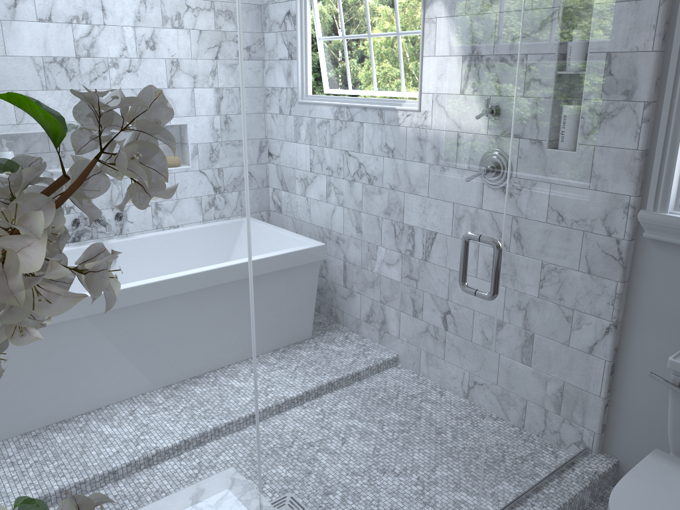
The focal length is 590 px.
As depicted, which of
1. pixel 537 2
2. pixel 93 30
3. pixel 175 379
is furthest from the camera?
pixel 93 30

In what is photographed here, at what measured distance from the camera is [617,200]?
4.34 metres

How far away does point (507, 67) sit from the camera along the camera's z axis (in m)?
4.45

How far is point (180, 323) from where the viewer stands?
3.94 m

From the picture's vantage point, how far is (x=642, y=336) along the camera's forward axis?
7.20 ft

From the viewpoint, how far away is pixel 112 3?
5003mm

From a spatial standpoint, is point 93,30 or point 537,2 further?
point 93,30

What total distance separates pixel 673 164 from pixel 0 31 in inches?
194

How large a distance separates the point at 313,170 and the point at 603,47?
2437mm

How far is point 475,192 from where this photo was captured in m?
4.20

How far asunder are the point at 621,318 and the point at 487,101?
8.29ft

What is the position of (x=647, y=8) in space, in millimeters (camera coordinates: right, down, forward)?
(2404, -1922, 4600)

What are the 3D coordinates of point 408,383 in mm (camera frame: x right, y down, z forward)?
(448, 837, 3835)

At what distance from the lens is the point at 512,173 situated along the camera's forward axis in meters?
4.21

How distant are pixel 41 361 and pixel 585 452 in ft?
10.5

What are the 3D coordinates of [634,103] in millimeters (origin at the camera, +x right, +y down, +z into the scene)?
(2248, -1153, 4495)

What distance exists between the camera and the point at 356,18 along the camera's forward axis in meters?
5.05

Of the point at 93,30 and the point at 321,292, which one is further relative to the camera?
the point at 93,30

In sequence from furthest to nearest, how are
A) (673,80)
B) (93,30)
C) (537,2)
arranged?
(93,30), (537,2), (673,80)

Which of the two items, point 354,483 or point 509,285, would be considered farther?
point 509,285

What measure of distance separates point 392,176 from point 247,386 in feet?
6.17

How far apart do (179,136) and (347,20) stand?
176 cm

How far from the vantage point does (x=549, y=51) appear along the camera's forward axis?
4461 millimetres
